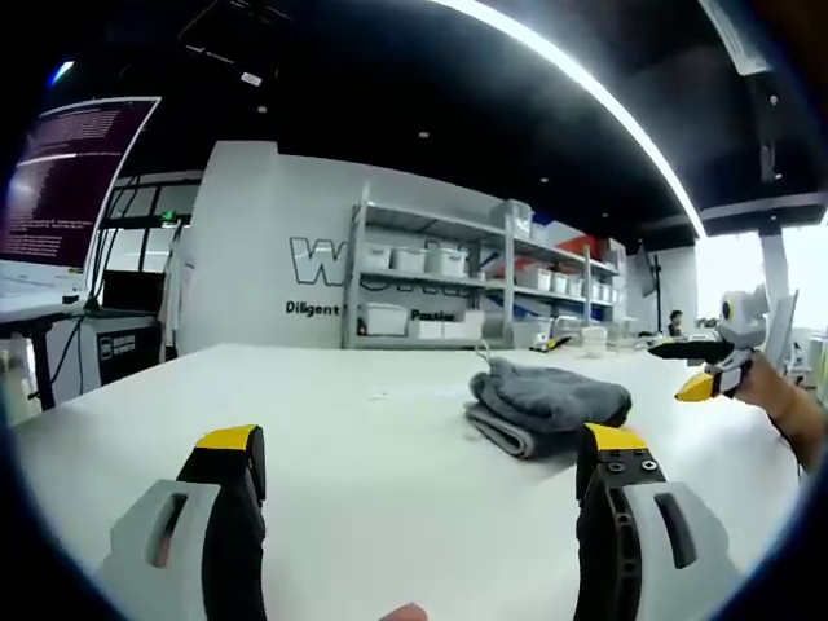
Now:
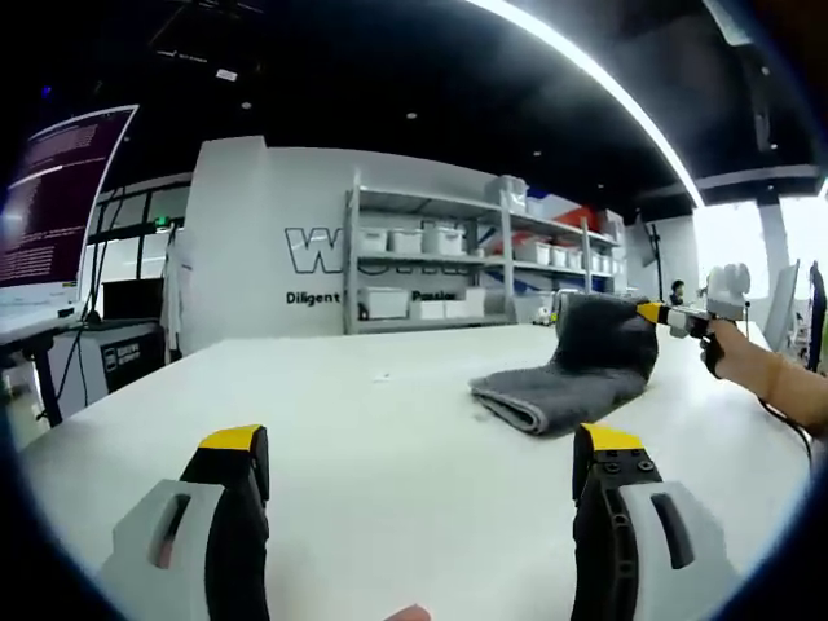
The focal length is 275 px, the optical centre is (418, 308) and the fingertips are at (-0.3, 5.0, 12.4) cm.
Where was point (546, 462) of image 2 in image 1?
[536, 485]
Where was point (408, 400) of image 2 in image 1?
[403, 418]
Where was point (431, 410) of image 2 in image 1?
[425, 430]
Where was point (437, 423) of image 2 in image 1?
[431, 443]
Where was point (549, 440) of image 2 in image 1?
[537, 464]
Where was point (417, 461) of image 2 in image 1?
[410, 478]
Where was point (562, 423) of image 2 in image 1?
[551, 446]
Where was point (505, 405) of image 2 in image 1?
[495, 429]
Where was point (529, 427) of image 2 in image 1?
[517, 451]
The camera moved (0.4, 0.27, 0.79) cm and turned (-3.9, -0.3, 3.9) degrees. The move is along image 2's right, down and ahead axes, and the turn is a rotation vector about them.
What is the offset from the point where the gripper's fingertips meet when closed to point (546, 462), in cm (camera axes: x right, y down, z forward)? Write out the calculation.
In image 1: (536, 485)
Lens distortion: too large to triangulate
Depth ≈ 18.0 cm
Right of the camera ≈ 10.4 cm
Down from the camera ≈ 12.5 cm
From the fingertips = (right, down, depth) - fingertips = (10.4, 12.5, 18.0) - (-0.3, 5.0, 12.4) = (10.7, 7.5, 5.6) cm
Would the fingertips close on that exact spot? no
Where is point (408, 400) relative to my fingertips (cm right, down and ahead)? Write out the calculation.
In image 1: (403, 418)
Lens distortion: small
Corrected for the turn = (403, 418) rotated by (3.9, 0.3, -3.9) degrees = (411, 398)
Parallax in x = 411 - 408 = 3 px, too small to triangulate
Depth ≈ 34.8 cm
Right of the camera ≈ -1.4 cm
Down from the camera ≈ 12.1 cm
From the fingertips = (right, down, depth) - fingertips = (-1.4, 12.1, 34.8) - (-0.3, 5.0, 12.4) = (-1.1, 7.1, 22.4) cm
Would the fingertips close on that exact spot? no
